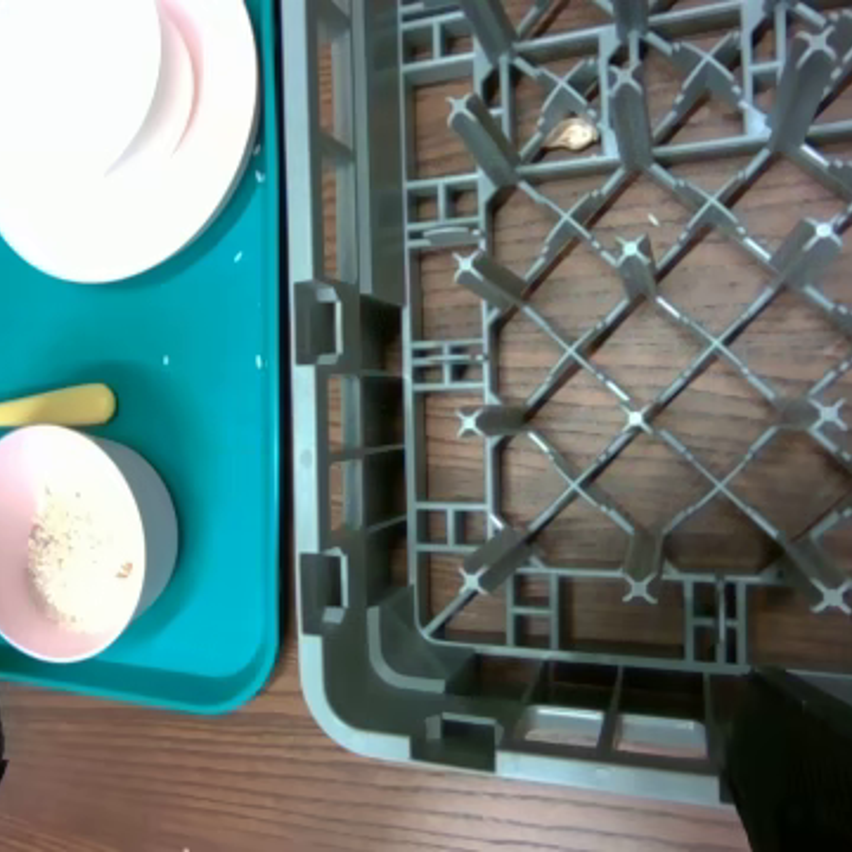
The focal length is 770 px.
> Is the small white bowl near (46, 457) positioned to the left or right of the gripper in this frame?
left
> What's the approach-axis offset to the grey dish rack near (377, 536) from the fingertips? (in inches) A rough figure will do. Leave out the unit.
8
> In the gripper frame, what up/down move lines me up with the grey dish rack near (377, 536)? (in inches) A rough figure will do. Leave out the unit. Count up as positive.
-4
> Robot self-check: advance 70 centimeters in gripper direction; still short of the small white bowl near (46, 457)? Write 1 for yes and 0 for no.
0
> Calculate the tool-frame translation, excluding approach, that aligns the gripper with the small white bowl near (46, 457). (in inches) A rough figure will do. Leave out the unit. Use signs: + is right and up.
-7, -4
